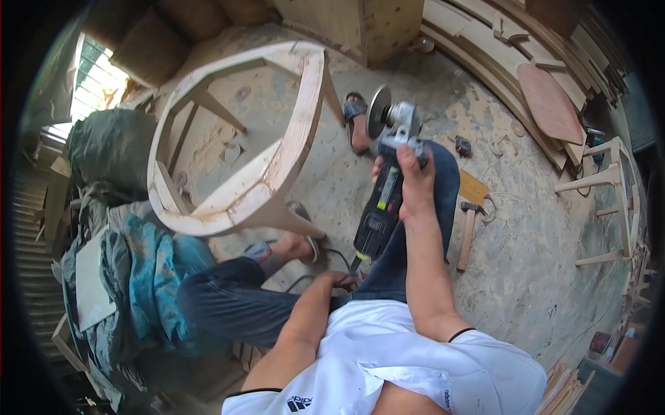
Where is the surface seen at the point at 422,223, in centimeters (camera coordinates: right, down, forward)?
(12.6, 1.6, 30.5)

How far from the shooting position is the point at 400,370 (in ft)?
0.581

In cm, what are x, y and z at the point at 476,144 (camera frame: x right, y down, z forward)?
(60.1, -30.0, 75.9)

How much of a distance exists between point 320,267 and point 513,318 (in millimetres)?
928

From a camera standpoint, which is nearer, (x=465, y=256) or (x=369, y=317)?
(x=369, y=317)

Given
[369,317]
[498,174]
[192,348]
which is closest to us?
[369,317]

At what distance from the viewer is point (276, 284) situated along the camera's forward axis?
0.790 m

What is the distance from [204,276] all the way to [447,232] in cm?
51.5

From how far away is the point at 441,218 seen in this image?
14.77 inches

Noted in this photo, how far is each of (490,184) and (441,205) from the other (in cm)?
58.6

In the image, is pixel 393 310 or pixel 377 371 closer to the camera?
pixel 377 371

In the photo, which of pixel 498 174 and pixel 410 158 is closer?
pixel 410 158

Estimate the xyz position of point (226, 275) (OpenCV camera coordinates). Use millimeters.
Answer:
(-249, 138, 408)

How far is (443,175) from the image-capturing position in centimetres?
36.8

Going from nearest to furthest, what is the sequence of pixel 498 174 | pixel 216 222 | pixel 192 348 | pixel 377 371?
pixel 377 371, pixel 216 222, pixel 192 348, pixel 498 174

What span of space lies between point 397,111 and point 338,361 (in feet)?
1.153

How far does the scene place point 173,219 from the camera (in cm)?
37.1

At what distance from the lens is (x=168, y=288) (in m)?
0.505

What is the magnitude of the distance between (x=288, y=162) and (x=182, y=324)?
646 millimetres

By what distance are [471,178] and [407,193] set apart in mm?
651

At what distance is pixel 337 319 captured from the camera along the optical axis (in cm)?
40.7

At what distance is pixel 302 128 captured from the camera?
0.352m

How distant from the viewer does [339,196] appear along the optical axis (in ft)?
2.641
